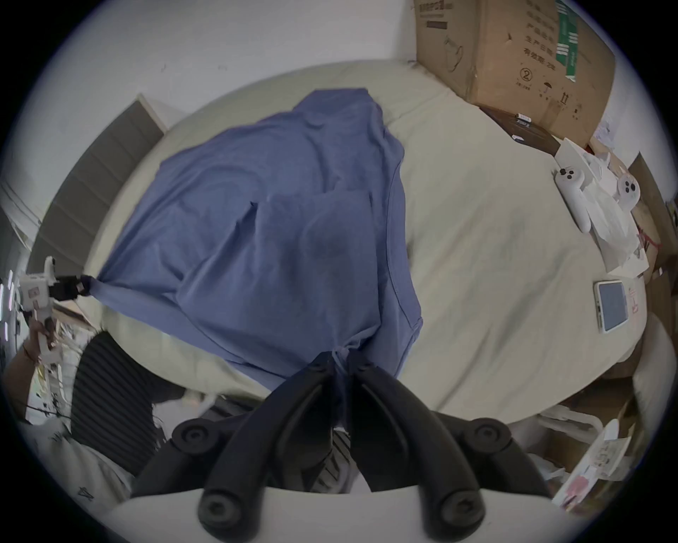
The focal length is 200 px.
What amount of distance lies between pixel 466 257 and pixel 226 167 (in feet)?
1.196

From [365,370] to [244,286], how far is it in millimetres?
148

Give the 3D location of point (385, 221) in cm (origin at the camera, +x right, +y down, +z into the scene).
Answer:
(4.7, -5.0, 19.4)

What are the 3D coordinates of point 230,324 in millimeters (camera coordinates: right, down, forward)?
(-106, 52, 173)

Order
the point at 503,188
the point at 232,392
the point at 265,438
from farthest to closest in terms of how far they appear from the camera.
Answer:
the point at 503,188 → the point at 232,392 → the point at 265,438

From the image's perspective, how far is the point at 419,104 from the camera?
11.68 inches

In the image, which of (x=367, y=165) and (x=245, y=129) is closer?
(x=367, y=165)

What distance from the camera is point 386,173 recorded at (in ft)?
0.709

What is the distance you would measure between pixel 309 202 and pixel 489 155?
287 mm

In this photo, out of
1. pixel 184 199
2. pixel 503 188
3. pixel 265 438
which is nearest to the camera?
pixel 265 438

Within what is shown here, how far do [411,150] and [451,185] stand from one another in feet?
0.265

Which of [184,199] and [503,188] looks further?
[184,199]

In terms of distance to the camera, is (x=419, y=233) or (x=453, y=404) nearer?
(x=453, y=404)

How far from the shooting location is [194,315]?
0.181 m

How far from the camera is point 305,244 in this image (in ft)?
0.640

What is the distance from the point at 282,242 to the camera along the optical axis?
197 mm

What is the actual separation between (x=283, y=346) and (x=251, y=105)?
0.669m

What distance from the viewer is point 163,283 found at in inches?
8.09

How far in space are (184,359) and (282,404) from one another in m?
0.217

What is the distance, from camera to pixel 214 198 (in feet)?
0.817

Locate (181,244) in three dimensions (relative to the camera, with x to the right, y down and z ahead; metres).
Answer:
(-0.224, -0.039, 0.226)

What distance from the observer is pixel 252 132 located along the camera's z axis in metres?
0.309

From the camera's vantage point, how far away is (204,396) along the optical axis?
0.166 m
